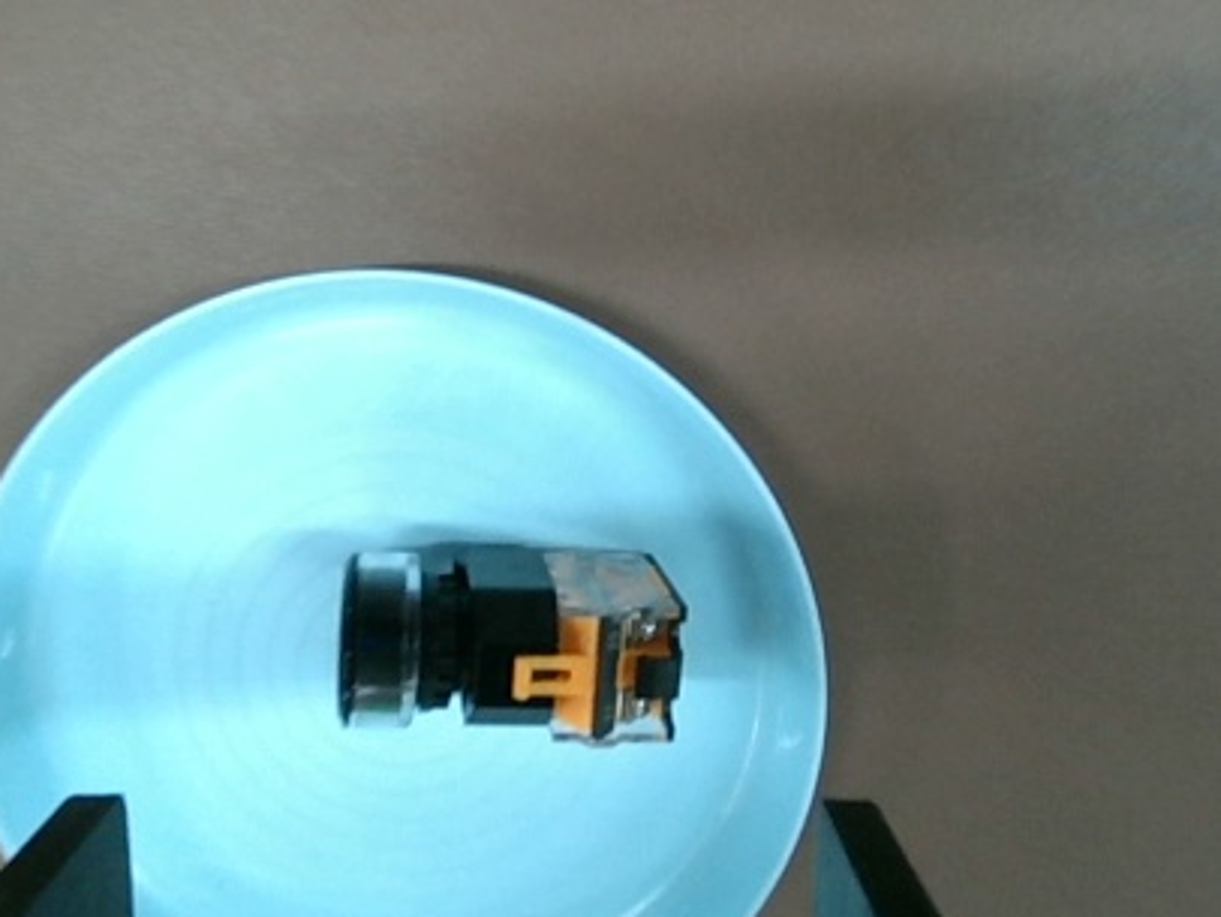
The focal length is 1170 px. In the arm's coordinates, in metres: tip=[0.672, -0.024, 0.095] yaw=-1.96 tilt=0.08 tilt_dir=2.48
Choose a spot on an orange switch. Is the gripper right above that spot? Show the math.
Orange switch: pixel (542, 650)
Spot straight below the gripper: (497, 698)
Gap right in the picture ≈ 0.008 m
Gap up in the picture ≈ 0.009 m
Picture right, in the arm's axes = (cos(yaw), sin(yaw)) = (cos(-1.96), sin(-1.96)) = (-0.379, -0.925)
Picture up, in the arm's axes = (-sin(yaw), cos(yaw)) = (0.925, -0.379)
Move = gap right × picture right + gap up × picture up = 0.008 × (-0.379, -0.925) + 0.009 × (0.925, -0.379) = (0.005, -0.011) m
Target = tip + move = (0.672, -0.024) + (0.005, -0.011) = (0.677, -0.035) m
Distance to move = √(0.005² + (-0.011)²) = 0.012 m
Lined up (within 0.02 m)? 0.012 < 0.02, so yes
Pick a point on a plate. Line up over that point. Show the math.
Plate: pixel (206, 530)
Spot straight below the gripper: (497, 698)
Gap right in the picture ≈ -0.065 m
Gap up in the picture ≈ 0.024 m
Picture right, in the arm's axes = (cos(yaw), sin(yaw)) = (cos(-1.96), sin(-1.96)) = (-0.379, -0.925)
Picture up, in the arm's axes = (-sin(yaw), cos(yaw)) = (0.925, -0.379)
Move = gap right × picture right + gap up × picture up = -0.065 × (-0.379, -0.925) + 0.024 × (0.925, -0.379) = (0.047, 0.051) m
Target = tip + move = (0.672, -0.024) + (0.047, 0.051) = (0.719, 0.027) m
Distance to move = √(0.047² + 0.051²) = 0.069 m
Lined up to begin with (within 0.02 m)? 0.069 ≥ 0.02, so no
